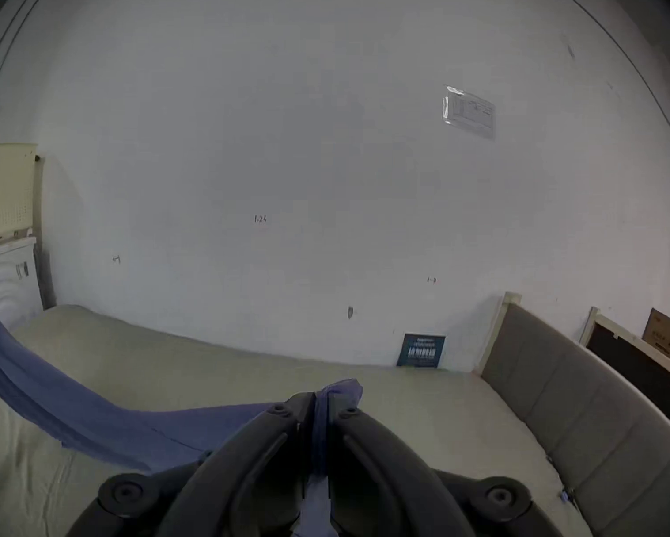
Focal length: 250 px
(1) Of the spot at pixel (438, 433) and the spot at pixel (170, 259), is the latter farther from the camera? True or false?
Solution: true
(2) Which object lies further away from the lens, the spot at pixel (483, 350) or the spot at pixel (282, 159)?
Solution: My answer is the spot at pixel (483, 350).
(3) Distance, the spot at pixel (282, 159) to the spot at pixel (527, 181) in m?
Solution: I get 0.936m.
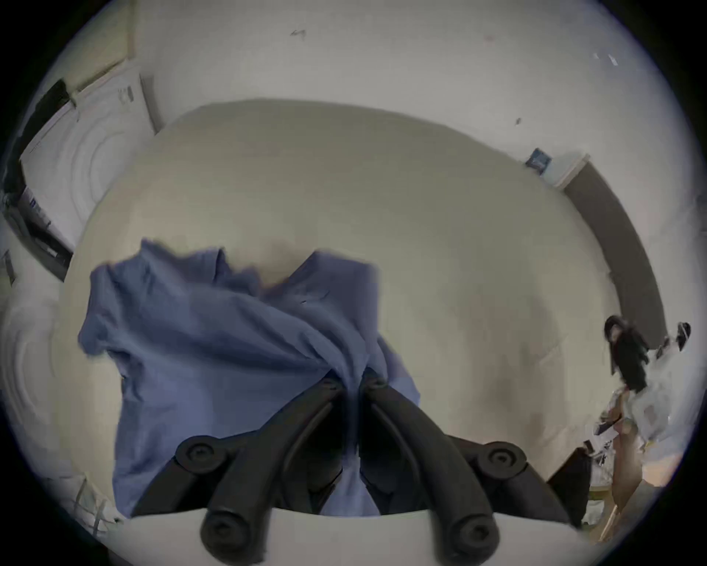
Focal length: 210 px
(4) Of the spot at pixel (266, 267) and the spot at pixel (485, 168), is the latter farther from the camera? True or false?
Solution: true
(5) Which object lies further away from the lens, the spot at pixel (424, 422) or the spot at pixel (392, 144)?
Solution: My answer is the spot at pixel (392, 144).
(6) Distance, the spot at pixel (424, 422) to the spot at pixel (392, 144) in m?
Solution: I get 0.552m.
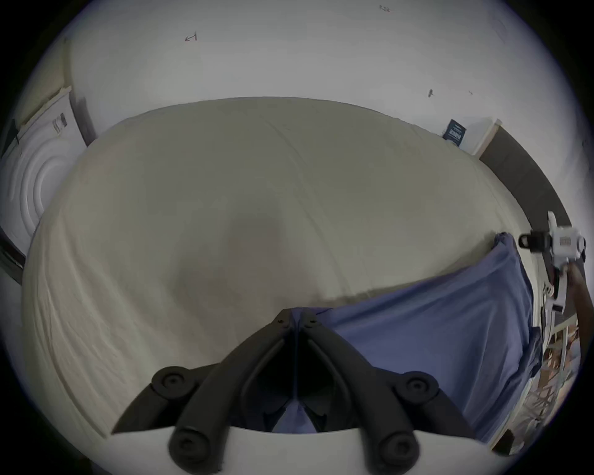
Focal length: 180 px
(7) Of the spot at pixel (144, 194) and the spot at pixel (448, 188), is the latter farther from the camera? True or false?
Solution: true
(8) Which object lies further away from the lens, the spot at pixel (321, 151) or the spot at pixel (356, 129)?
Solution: My answer is the spot at pixel (356, 129).
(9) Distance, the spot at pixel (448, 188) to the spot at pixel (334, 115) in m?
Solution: I get 0.338m.
